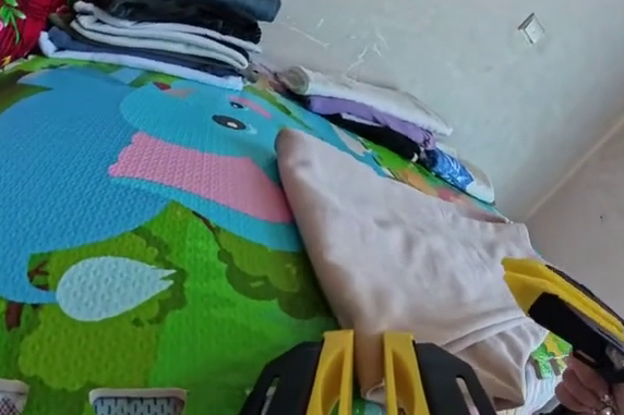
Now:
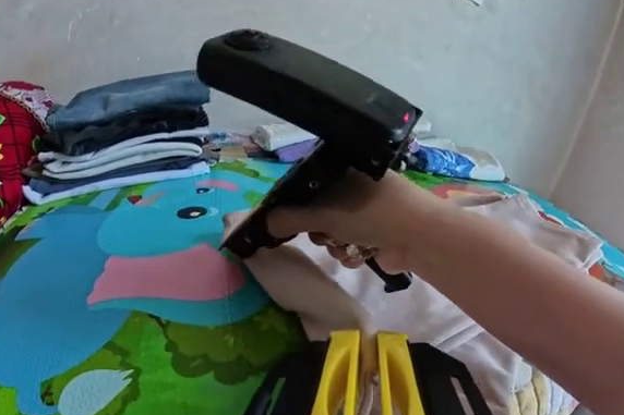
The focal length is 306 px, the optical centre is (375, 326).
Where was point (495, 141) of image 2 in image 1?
[492, 164]
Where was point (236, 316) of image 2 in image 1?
[294, 247]
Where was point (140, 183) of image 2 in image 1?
[167, 73]
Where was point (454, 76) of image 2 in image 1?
[481, 94]
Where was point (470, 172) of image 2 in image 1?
[467, 186]
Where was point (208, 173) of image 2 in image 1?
[240, 91]
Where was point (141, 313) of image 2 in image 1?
[182, 206]
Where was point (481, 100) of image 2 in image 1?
[494, 124]
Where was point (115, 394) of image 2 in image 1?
[149, 296]
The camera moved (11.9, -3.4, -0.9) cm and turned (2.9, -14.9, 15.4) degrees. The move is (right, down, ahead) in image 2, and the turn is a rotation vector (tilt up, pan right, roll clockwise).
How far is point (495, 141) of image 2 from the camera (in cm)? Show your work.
Match in image 1: (492, 164)
Lens distortion: too large to triangulate
Depth by eye ≈ 131.9 cm
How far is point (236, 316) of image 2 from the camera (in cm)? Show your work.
Match in image 1: (294, 247)
Lens distortion: too large to triangulate
Depth by eye ≈ 28.1 cm
